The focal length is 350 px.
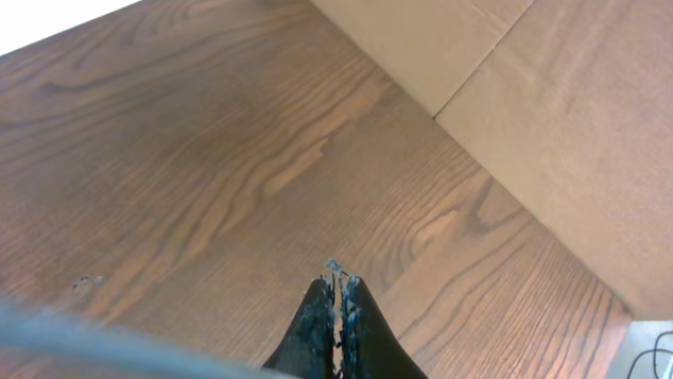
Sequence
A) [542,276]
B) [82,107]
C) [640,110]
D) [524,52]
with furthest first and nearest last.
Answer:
[542,276] > [82,107] > [524,52] > [640,110]

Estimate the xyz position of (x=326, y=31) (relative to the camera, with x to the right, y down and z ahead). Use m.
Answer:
(-0.016, -0.253, 0.547)

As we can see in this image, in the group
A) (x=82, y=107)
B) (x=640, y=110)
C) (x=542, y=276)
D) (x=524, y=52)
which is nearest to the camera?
(x=640, y=110)

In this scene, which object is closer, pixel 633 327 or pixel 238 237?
pixel 238 237

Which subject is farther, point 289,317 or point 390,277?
point 390,277

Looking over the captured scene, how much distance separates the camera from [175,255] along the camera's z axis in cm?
37.8

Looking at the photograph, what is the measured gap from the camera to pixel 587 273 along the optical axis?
0.486m

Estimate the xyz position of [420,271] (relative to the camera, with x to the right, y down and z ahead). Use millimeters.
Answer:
(106, 103, 433)

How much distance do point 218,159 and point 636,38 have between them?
44.2 centimetres

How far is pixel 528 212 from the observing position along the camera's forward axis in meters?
0.502

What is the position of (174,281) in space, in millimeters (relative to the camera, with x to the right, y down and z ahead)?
(-174, 100, 368)

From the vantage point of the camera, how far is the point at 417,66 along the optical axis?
493mm

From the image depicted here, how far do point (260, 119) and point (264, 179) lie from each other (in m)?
0.089

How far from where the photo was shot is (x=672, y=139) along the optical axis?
1.080ft

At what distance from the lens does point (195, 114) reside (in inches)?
17.55

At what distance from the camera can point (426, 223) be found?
18.09 inches

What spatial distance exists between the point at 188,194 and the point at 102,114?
0.151 m

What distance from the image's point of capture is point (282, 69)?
0.502 metres

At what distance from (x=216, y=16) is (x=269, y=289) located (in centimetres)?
40.6

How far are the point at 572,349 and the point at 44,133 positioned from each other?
0.699m

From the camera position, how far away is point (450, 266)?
444 millimetres

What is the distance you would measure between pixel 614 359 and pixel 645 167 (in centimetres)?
26.3

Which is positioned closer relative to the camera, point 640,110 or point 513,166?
point 640,110
